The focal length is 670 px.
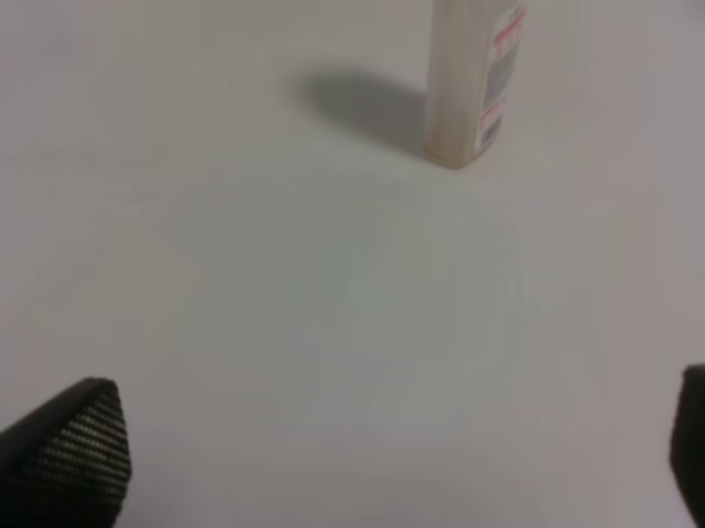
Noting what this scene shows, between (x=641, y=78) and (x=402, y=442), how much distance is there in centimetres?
36.1

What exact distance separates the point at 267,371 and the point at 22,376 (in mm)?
123

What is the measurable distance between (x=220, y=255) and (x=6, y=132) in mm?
193

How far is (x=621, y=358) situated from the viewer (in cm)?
35.8

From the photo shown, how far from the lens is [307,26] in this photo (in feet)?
1.825

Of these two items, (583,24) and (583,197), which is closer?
(583,197)

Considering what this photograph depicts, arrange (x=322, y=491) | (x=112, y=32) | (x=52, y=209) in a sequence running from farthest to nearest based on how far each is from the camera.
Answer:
(x=112, y=32), (x=52, y=209), (x=322, y=491)

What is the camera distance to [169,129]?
0.469 metres

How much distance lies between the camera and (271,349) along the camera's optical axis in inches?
14.01

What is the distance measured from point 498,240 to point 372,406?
0.138 metres

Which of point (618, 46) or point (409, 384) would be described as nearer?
point (409, 384)

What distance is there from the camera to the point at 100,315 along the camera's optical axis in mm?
368

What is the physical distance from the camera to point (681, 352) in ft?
1.184

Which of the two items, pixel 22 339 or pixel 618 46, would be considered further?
pixel 618 46

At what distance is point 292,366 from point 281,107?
8.64 inches

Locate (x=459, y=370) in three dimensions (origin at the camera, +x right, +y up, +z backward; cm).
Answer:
(5.3, -5.4, -35.1)

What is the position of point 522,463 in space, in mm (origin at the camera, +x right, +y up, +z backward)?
(78, -93, -319)

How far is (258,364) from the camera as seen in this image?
35.0cm

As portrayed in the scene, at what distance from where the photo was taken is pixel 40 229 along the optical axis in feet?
1.334

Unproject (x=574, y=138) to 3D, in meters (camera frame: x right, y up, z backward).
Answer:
(0.152, 0.092, -0.474)

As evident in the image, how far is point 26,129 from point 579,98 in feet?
1.302

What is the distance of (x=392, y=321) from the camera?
1.211 ft

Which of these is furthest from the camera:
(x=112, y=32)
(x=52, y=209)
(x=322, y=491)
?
(x=112, y=32)
